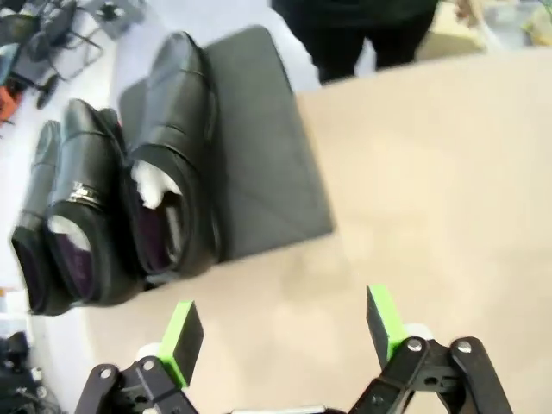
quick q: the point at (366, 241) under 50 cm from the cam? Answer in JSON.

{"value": true}

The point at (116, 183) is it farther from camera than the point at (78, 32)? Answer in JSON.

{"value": false}

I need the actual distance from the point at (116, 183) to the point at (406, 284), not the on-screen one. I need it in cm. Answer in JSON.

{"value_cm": 35.7}

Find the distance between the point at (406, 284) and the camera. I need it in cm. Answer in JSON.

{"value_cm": 33.8}

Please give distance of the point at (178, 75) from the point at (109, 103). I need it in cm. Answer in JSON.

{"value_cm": 194.3}

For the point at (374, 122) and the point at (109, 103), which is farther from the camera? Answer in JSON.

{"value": "point at (109, 103)"}

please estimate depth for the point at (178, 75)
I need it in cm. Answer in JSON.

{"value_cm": 29.5}

